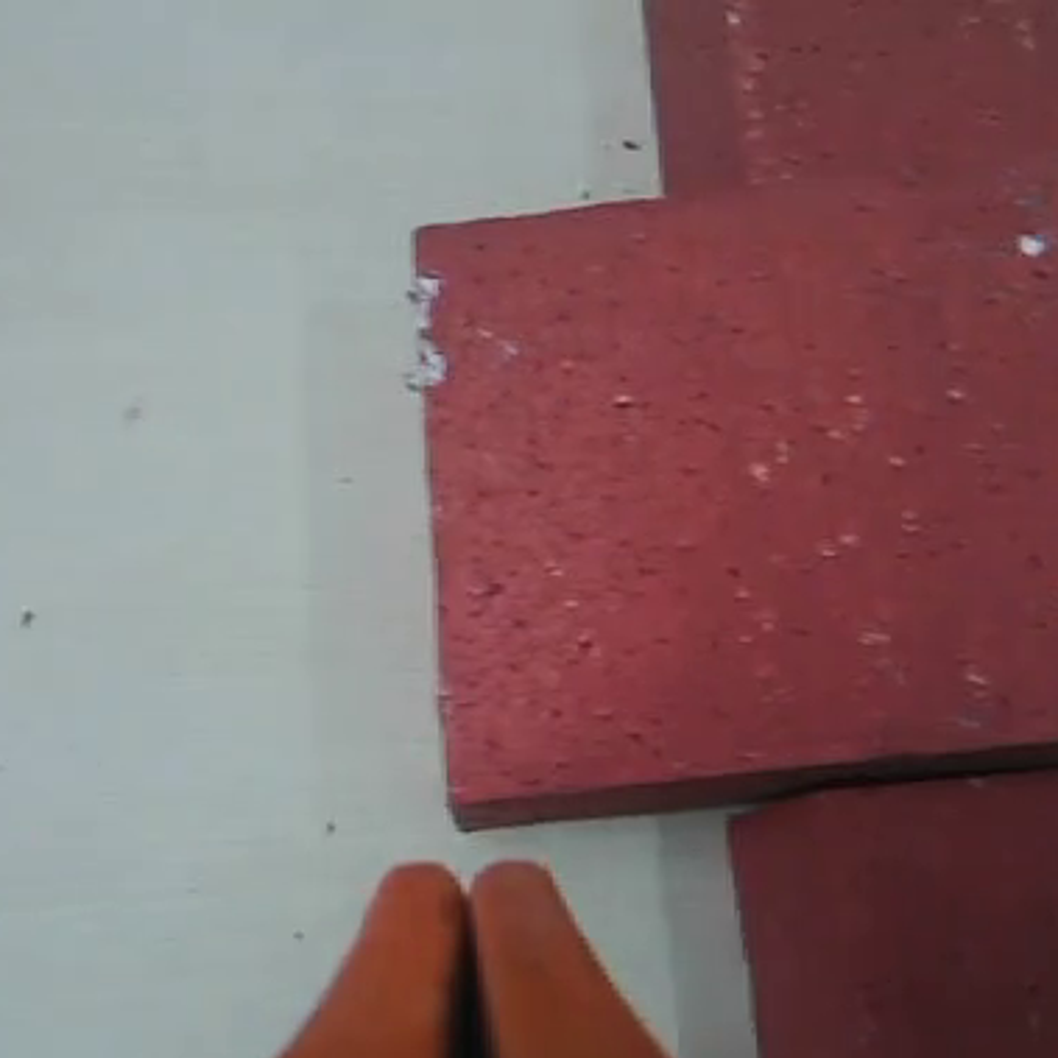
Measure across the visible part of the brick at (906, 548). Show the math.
Actual size ~ 12.9 cm
Edge pixels: (871, 184), (928, 770)
Size in pixels = sqrt((928 - 871)**2 + (770 - 184)**2) = 589 px
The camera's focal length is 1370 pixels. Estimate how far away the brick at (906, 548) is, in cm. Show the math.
Distance from the camera = focal length * actual size / size in pixels = 1370 * 12.9 / 589 = 30.0 cm
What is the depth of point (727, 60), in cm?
31.0
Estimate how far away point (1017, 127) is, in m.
0.316
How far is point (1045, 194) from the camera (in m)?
0.313
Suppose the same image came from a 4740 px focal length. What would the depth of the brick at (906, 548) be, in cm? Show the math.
Distance from the camera = focal length * actual size / size in pixels = 4740 * 12.9 / 589 = 103.8 cm
